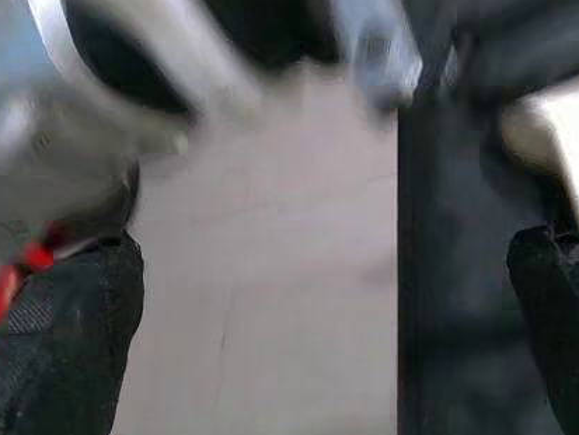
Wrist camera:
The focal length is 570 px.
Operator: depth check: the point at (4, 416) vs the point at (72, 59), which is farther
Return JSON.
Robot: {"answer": "point at (72, 59)"}
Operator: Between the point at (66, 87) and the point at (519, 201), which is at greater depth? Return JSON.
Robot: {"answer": "point at (519, 201)"}
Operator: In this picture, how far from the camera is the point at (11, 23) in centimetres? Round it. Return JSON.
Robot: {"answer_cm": 13}
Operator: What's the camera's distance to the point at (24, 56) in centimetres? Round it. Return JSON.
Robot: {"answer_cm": 13}
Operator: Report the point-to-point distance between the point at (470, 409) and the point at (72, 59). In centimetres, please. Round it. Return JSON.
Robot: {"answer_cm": 17}
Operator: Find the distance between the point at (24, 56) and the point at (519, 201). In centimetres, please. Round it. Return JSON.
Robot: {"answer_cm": 19}
